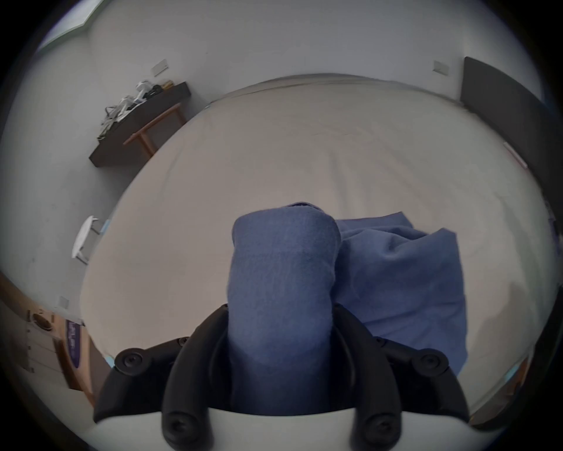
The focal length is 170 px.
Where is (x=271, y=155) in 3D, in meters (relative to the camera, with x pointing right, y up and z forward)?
(-0.018, 0.128, 0.285)

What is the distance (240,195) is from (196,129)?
1.643 feet

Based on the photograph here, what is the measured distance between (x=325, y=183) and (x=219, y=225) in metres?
0.16

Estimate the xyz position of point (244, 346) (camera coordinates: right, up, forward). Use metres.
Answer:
(-0.017, -0.057, 0.064)

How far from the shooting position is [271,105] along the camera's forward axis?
0.48 metres

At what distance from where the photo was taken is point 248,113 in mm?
475

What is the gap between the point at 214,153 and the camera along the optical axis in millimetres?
344

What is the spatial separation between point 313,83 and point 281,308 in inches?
39.50

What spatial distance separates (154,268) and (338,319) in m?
0.25

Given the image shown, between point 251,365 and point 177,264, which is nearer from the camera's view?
point 251,365

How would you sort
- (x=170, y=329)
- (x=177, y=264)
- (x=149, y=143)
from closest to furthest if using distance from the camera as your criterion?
(x=170, y=329)
(x=177, y=264)
(x=149, y=143)

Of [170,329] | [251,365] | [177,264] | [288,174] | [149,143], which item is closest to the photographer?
[251,365]

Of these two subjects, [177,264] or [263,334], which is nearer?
[263,334]

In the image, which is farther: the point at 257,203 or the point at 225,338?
the point at 257,203

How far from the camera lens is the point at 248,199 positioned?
232 mm

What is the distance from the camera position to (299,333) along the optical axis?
6.4 cm

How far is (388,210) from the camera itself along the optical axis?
17.7 cm

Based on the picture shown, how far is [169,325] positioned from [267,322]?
171 millimetres

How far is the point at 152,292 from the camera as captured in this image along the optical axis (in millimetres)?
176

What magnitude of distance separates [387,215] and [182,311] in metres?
0.27

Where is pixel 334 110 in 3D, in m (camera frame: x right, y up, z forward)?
(0.147, 0.325, 0.380)

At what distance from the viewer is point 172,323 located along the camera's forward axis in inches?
5.85

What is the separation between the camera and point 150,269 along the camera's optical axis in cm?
19.8
